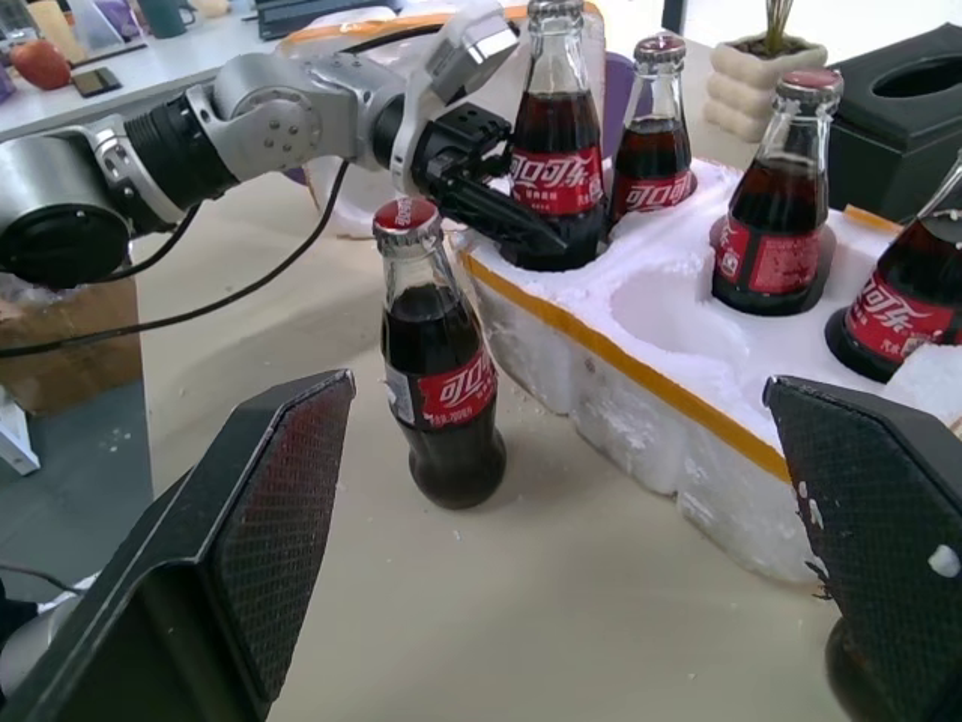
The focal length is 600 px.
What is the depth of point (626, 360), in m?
0.275
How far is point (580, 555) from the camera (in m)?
0.317
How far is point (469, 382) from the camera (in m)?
0.283
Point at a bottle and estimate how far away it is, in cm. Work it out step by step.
Pixel: (442, 376)
Edges: (384, 359), (484, 346)
Apparent span = sqrt((484 - 384)^2 + (359 - 346)^2) = 101 px
True span ≈ 4.8 cm
Depth = focal length * true span / apparent span = 600 * 4.8 / 101 = 28.5 cm
